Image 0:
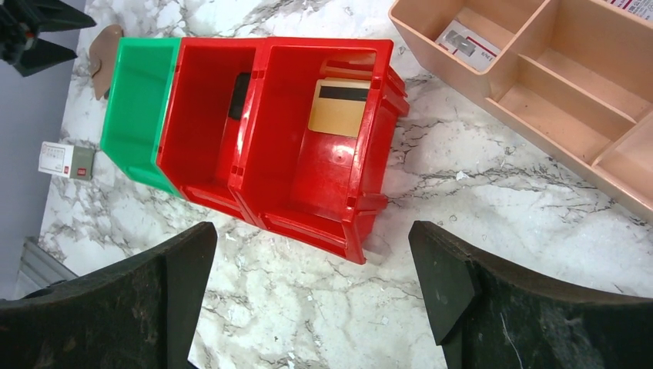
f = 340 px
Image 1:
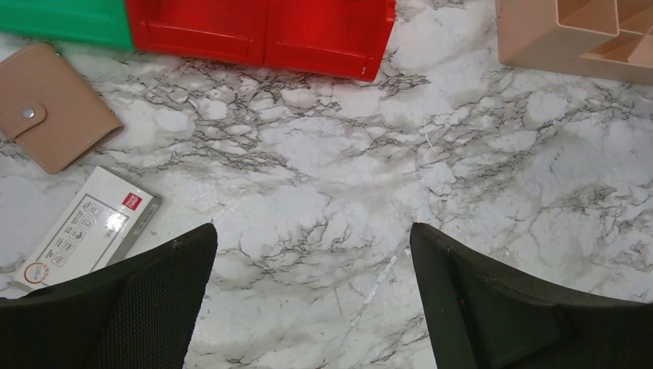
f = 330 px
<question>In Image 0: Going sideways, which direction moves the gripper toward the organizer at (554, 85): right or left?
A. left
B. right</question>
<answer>B.</answer>
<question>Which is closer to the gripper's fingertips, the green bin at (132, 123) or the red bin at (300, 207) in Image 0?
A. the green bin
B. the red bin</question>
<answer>B.</answer>
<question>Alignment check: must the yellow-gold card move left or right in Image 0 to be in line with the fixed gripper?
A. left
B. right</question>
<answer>A.</answer>
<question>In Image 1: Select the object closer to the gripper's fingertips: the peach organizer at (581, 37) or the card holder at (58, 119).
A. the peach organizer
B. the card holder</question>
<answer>B.</answer>
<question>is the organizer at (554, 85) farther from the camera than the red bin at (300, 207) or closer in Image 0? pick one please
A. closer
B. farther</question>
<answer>A.</answer>
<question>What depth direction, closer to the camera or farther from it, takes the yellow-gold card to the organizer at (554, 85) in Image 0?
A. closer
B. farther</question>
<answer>A.</answer>
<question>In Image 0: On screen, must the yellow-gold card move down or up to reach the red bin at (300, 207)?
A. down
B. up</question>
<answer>A.</answer>
